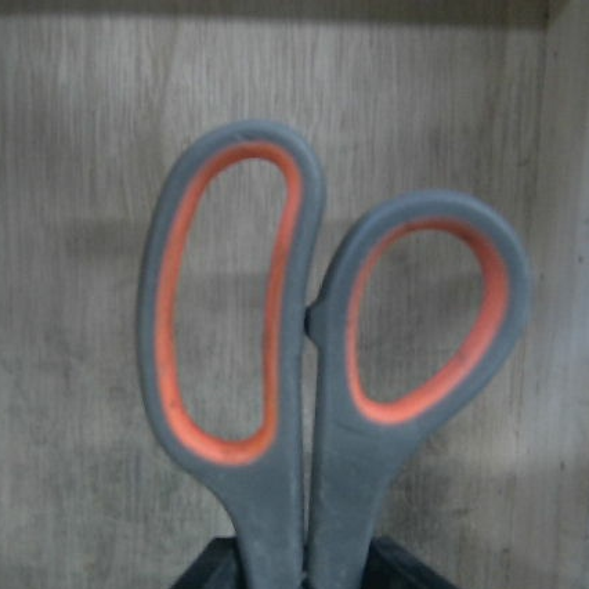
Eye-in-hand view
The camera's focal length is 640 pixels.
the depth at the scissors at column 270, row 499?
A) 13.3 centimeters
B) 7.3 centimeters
A)
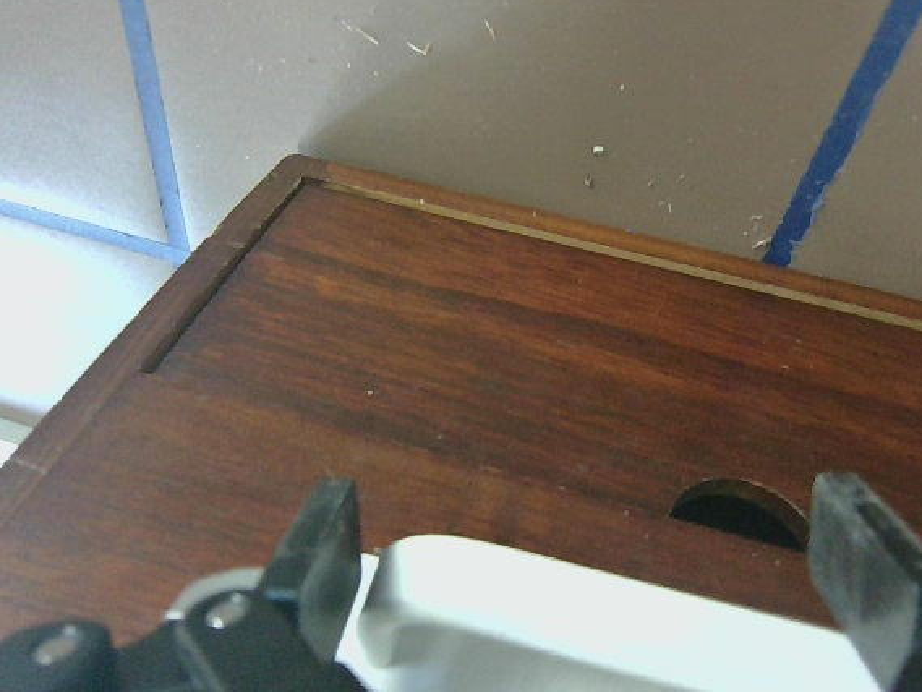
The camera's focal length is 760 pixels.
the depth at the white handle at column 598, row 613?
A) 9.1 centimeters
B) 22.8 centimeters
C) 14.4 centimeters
C)
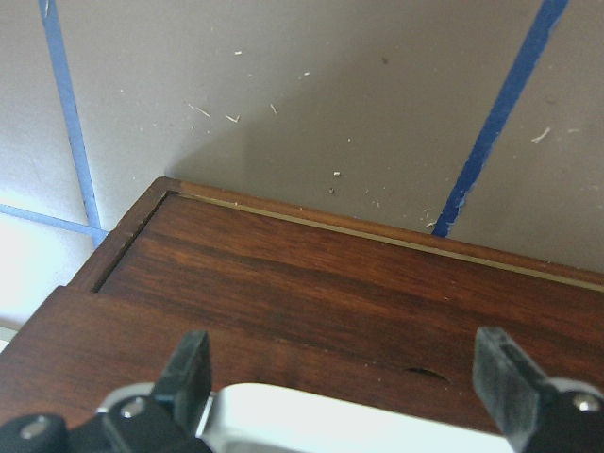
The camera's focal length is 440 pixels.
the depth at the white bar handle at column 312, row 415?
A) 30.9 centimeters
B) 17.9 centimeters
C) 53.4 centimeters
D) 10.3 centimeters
B)
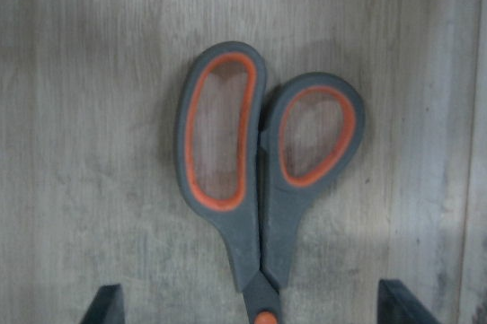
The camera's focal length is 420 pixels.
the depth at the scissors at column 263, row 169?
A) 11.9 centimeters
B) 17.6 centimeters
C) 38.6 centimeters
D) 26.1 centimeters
B)
